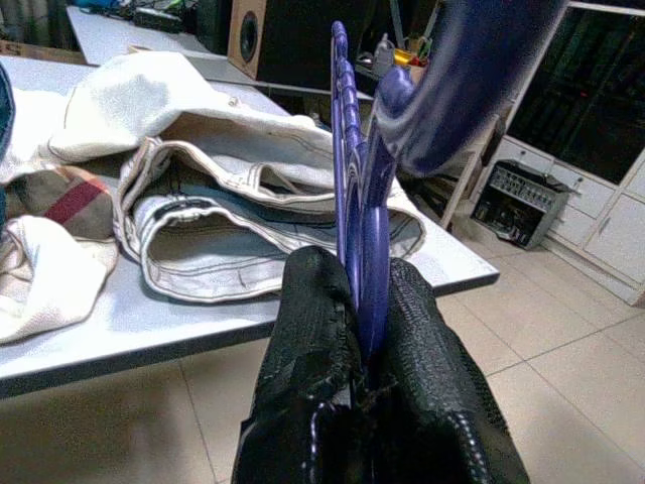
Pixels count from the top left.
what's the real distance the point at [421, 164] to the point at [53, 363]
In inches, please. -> roughly 9.7 in
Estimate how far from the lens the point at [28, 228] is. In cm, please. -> roughly 26.2 cm
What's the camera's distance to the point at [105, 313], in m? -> roughly 0.264 m
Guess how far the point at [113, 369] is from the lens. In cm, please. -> roughly 24.4 cm
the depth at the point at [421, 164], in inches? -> roughly 2.2 in
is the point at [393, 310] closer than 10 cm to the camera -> yes
